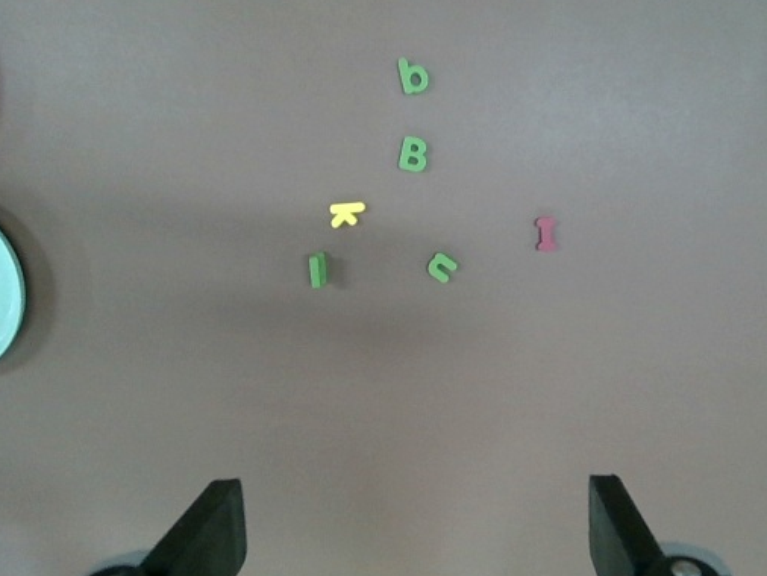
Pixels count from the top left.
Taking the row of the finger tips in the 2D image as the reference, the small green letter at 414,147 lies above it.
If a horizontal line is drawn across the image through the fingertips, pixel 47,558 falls below it.
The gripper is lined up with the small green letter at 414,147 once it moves 25 mm left and 131 mm up.
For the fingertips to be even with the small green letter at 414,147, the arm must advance 408 mm.
